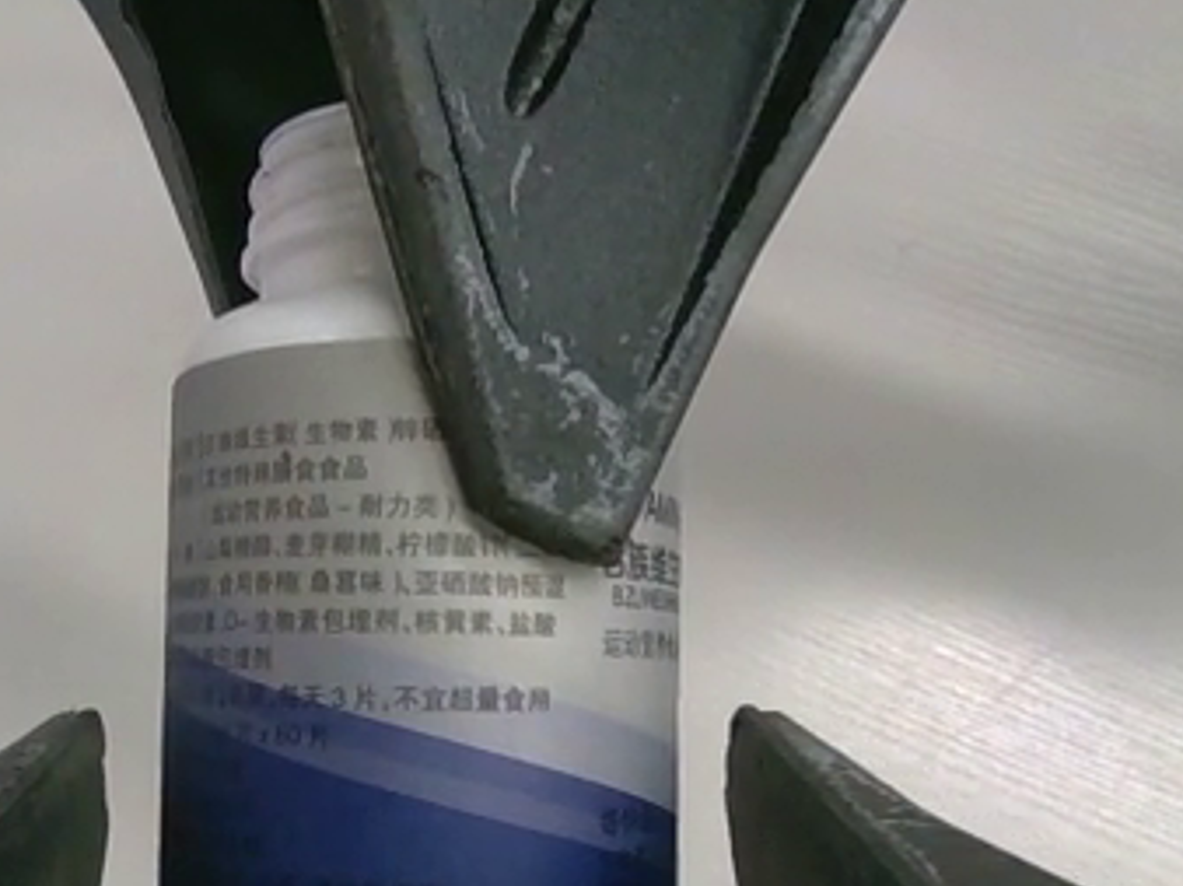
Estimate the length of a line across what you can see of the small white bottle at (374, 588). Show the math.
Real size ~ 4.8 cm
Opposite edges: (168, 586), (675, 592)
Size in the image = sqrt((675 - 168)**2 + (592 - 586)**2) = 507 px
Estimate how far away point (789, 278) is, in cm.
46.4
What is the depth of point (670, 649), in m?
0.13
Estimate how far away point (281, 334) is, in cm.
12.2
